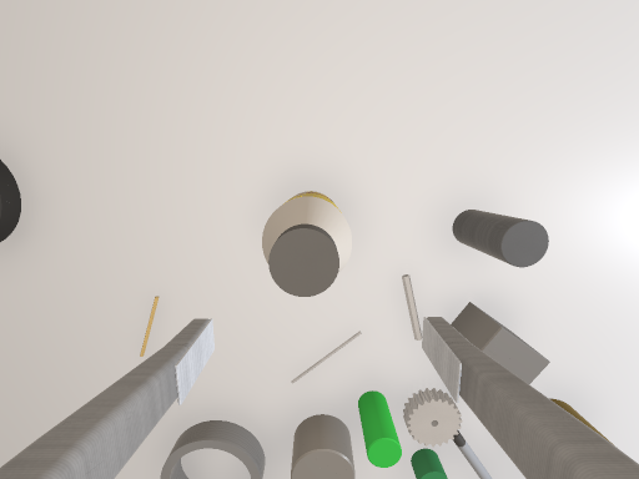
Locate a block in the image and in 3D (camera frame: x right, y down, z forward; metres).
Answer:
[499, 343], at (0.137, 0.079, 0.239)

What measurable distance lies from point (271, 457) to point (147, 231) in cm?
25.0

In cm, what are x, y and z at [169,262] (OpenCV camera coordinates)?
(-13.2, 2.0, 27.7)

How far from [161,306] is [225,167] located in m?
0.138

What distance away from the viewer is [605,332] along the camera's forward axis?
29.3 cm

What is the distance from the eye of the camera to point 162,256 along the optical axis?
0.276 m

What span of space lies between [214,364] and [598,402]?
0.373m

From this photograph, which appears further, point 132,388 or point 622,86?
point 622,86

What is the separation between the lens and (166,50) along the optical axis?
245mm

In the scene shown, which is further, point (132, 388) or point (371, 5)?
point (371, 5)

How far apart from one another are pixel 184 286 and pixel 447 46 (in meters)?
0.295

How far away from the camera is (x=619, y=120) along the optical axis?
0.846 ft

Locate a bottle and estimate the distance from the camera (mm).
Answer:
(306, 247), 132 mm

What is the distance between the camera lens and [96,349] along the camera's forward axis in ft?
0.959

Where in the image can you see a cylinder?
(502, 236)

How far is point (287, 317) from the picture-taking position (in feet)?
0.944

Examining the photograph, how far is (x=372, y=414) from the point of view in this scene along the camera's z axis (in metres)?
0.272

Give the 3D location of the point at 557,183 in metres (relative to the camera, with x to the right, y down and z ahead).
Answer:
(0.202, -0.047, 0.267)

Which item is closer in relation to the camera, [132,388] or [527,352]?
[132,388]

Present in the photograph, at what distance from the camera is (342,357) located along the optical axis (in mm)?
296
